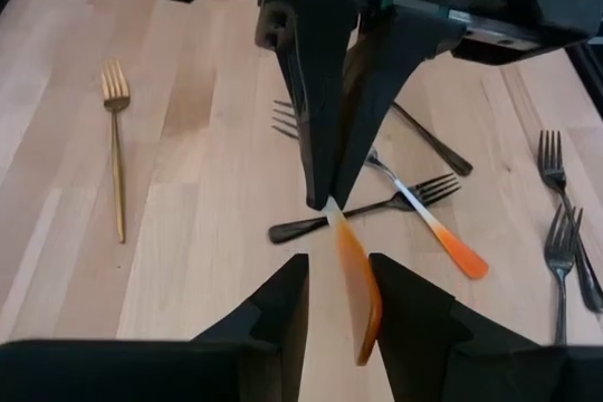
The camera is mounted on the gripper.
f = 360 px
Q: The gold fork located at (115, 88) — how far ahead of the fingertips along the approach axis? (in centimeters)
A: 32.1 centimeters.
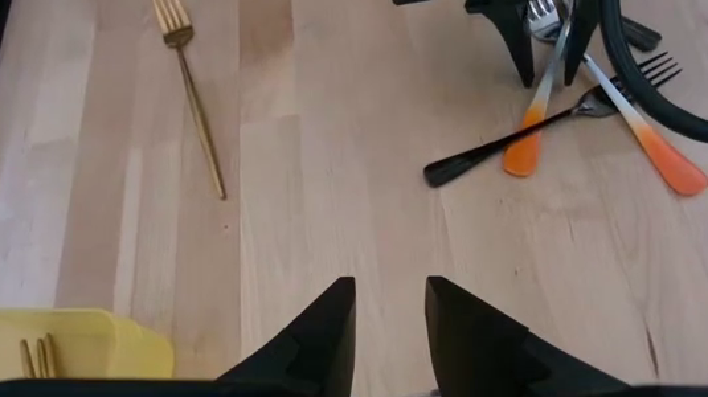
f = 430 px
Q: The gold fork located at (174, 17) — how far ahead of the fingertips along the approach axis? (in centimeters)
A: 32.2 centimeters.
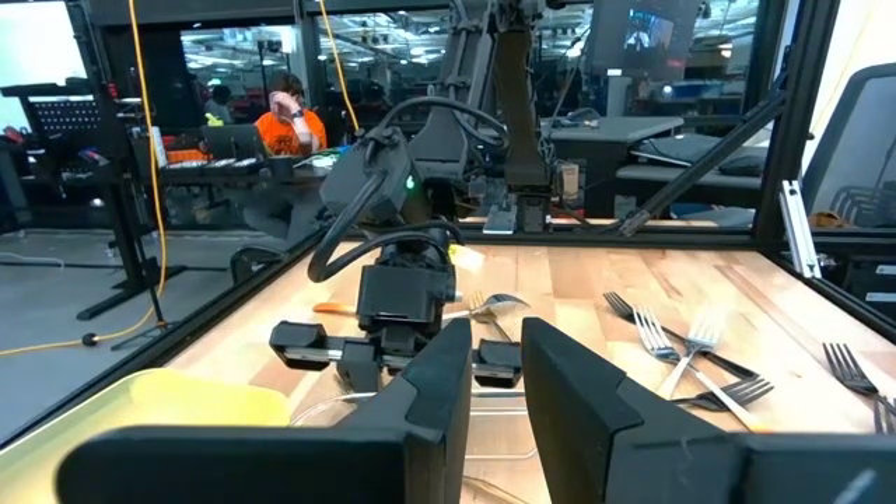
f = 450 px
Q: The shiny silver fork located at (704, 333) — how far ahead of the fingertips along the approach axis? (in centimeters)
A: 30.8 centimeters.
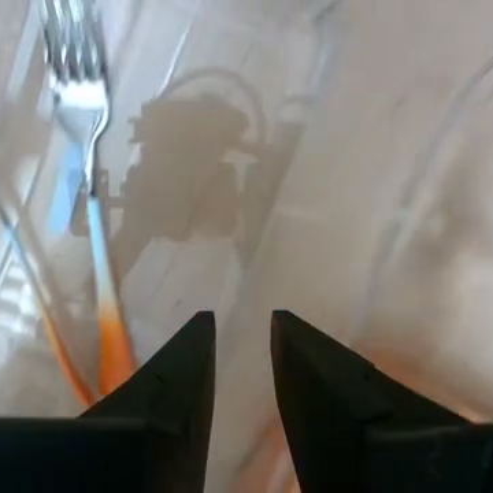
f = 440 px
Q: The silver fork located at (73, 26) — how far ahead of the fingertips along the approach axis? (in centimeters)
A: 9.3 centimeters.
